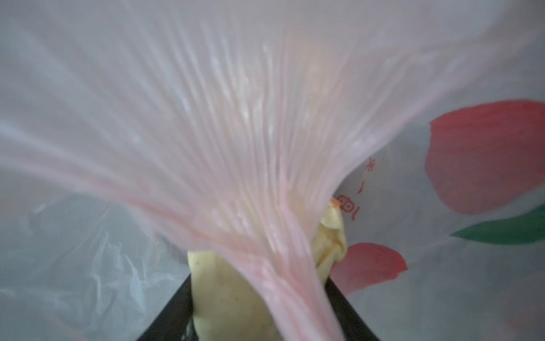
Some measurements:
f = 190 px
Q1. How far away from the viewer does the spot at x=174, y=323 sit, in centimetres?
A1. It's 6.3 centimetres away.

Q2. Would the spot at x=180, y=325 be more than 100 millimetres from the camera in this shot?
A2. No

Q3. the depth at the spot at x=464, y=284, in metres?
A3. That's 0.132 metres.

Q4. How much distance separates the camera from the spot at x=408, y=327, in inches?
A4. The camera is 5.5 inches from the spot at x=408, y=327.

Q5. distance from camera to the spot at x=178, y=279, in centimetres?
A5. That's 17.5 centimetres.

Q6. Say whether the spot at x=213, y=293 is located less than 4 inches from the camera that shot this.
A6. Yes

